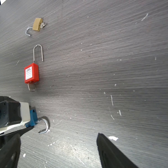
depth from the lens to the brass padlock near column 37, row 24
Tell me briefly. Maybe 265 mm.
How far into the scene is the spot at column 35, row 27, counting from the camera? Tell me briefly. That's 267 mm.
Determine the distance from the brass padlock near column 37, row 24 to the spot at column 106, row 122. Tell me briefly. Estimated: 307 mm.
